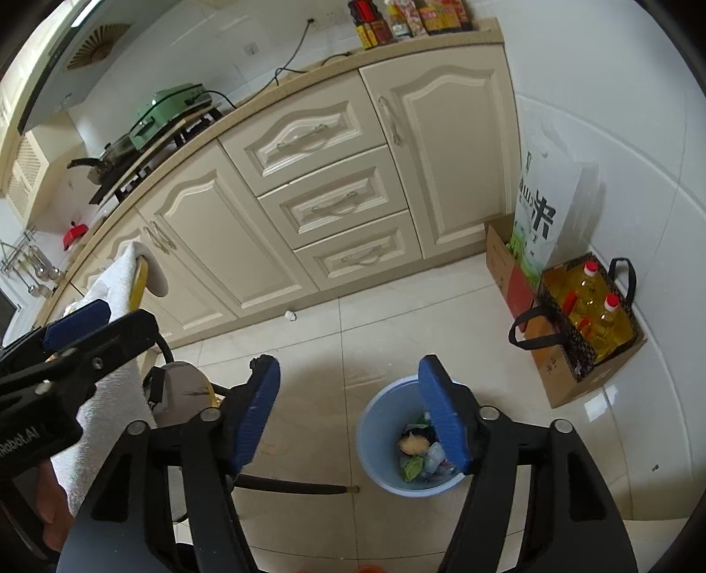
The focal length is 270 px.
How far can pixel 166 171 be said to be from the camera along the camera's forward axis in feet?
1.918

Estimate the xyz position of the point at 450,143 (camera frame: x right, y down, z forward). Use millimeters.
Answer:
(273, -384, 598)

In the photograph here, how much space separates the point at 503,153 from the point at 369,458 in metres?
0.832

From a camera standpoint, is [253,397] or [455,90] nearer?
[253,397]

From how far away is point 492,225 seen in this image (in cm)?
75.3

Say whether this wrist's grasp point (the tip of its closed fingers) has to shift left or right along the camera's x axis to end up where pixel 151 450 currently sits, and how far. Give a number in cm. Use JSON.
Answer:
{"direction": "left", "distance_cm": 6.0}

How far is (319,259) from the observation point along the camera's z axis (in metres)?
0.877

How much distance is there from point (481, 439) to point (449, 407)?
17 mm

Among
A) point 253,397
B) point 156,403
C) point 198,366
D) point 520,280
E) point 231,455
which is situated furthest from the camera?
point 198,366

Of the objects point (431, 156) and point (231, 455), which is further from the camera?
point (431, 156)

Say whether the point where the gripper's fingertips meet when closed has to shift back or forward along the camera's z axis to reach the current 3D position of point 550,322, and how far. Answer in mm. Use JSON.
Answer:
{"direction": "forward", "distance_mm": 293}

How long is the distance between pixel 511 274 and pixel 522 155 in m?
0.359

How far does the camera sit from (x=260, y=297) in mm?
993

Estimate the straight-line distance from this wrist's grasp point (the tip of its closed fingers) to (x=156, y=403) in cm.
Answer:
53.1

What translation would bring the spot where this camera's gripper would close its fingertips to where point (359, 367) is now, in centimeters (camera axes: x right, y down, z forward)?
(4.0, 20.7, 69.5)

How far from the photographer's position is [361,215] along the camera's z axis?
2.508 ft

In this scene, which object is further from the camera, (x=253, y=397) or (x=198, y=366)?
(x=198, y=366)

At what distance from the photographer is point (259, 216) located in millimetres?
740

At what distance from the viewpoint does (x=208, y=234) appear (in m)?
0.766

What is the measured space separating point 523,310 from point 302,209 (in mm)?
678

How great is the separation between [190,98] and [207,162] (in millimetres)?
304

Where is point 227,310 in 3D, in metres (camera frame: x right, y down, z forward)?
(-0.488, 0.087, 1.042)

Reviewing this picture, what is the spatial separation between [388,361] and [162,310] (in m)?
0.990

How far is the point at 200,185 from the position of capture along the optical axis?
642 millimetres

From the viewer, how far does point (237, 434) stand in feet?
0.219

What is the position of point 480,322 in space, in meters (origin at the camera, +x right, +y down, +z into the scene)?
(0.414, 0.102, 0.762)

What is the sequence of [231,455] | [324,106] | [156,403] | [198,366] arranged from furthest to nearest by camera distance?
[198,366]
[324,106]
[156,403]
[231,455]
